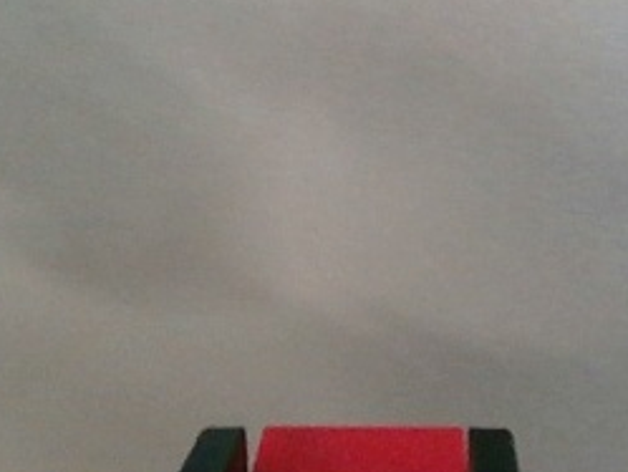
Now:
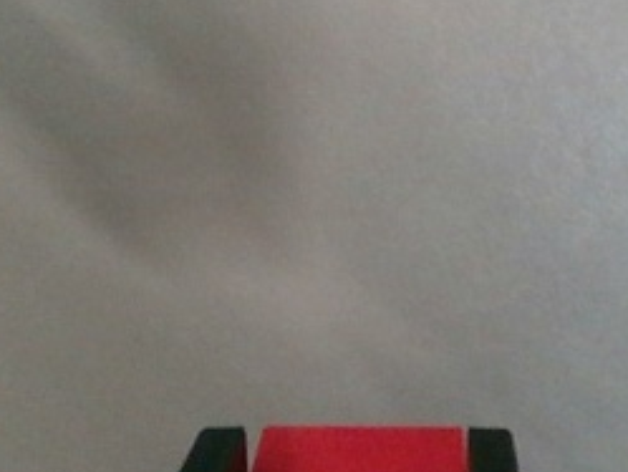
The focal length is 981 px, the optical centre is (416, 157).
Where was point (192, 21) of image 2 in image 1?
[495, 232]
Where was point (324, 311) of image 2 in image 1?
out of view
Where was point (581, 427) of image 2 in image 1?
out of view
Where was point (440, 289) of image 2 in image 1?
out of view
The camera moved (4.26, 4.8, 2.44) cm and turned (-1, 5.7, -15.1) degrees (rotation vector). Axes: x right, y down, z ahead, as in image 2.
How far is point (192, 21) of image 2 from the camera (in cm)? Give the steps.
Match in image 1: (495, 232)
Lens distortion: small
With the camera's turn undone = (495, 232) rotated by (1, -5.7, 15.1) degrees = (378, 220)
Parallax in y = 220 − 21 = 199 px
Pixels from centre = 220 − 157 = 63 px
Depth = (focal length × move down − pixels from centre × move ahead) ÷ parallax = (981 × 4.8 − 63 × 2.44) ÷ 199 = (4708.8 − 153.72) ÷ 199 = 4555.08 ÷ 199 = 22.9 cm
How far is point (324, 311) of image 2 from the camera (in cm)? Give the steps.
Match in image 1: out of view, so can't triangulate
Estimated depth ≈ 25.5 cm
